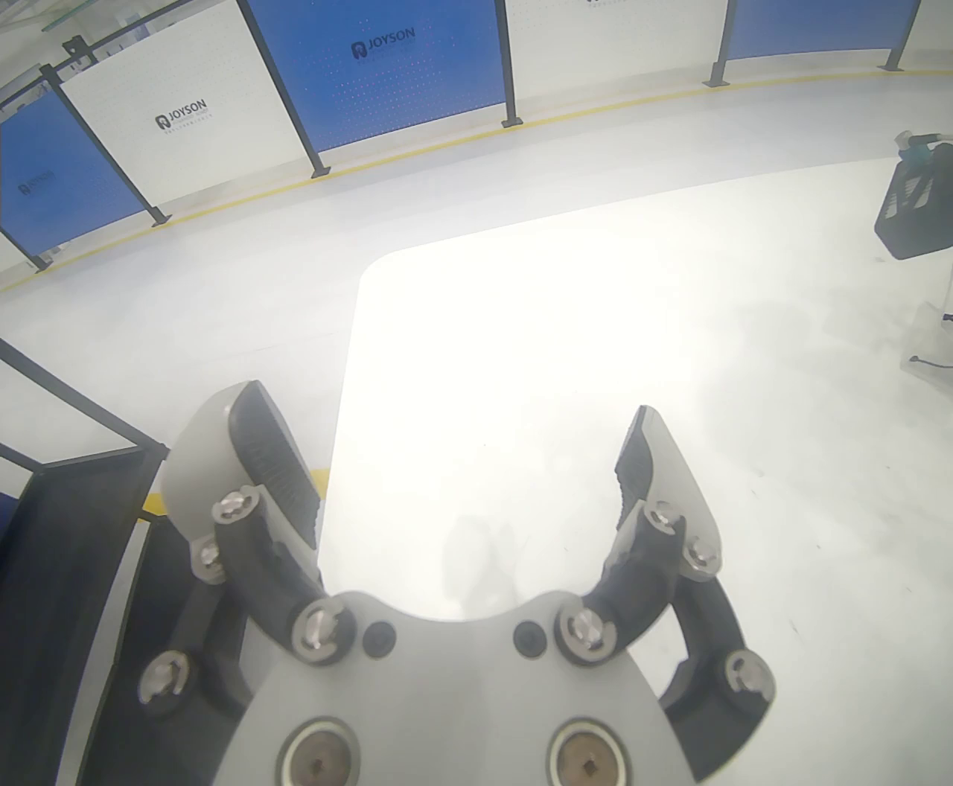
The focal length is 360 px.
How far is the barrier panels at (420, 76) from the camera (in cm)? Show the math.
Real size ~ 146.7 cm
Edge pixels: (278, 76), (502, 76)
Size in pixels = 502 - 278 = 224 px
Depth = focal length * real size / size in pixels = 360 * 146.7 / 224 = 235.8 cm
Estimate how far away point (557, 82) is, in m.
2.348
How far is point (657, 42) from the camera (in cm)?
214.5
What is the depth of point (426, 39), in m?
2.086
